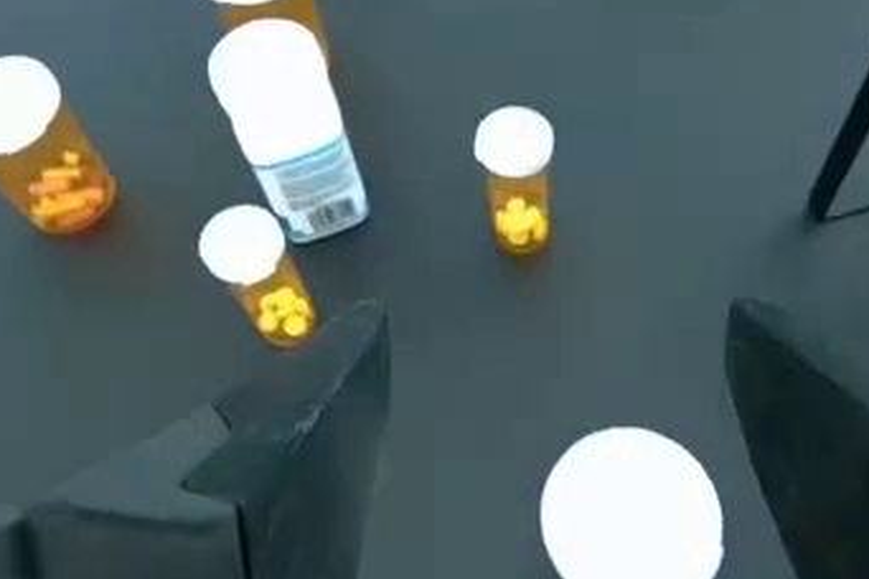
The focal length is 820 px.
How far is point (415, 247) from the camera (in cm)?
33.7
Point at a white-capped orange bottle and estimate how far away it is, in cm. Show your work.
Location: (628, 521)
Opposite edges: (553, 561), (713, 485)
Span in the image = √((713 - 553)² + (561 - 485)²) = 177 px
Actual span ≈ 4.5 cm
Distance from the camera = focal length × actual span / span in the image = 820 × 4.5 / 177 = 20.8 cm
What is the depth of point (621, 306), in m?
0.32
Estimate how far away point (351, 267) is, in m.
0.33
